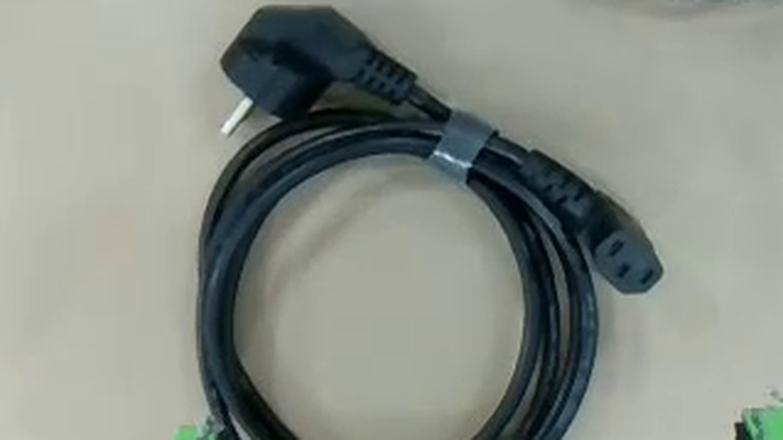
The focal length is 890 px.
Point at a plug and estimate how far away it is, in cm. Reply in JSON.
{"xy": [288, 52], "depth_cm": 29.0}
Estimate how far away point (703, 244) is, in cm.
31.1
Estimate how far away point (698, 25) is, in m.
0.307
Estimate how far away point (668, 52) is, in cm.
30.9
